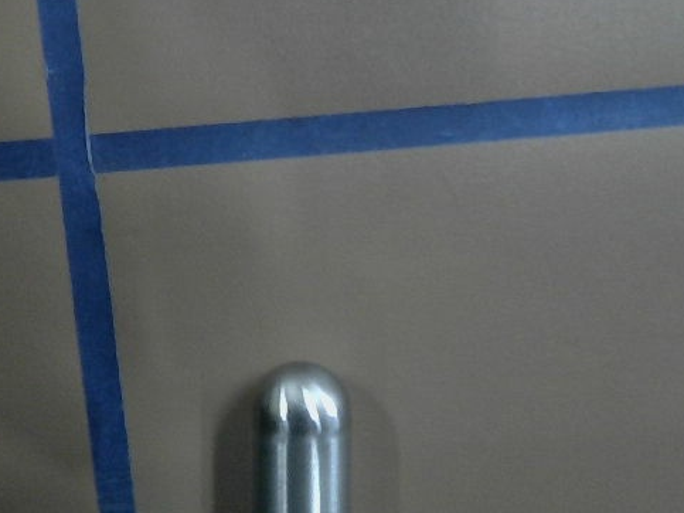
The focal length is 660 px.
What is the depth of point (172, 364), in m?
0.168
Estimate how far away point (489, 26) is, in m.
0.159
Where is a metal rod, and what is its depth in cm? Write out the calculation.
Location: (302, 407)
Edge pixels: (258, 443), (347, 444)
Span in pixels = √((347 − 258)² + (444 − 443)²) = 89 px
Actual span ≈ 2.1 cm
Distance = focal length × actual span ÷ span in pixels = 660 × 2.1 ÷ 89 = 15.6 cm
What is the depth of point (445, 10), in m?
0.159
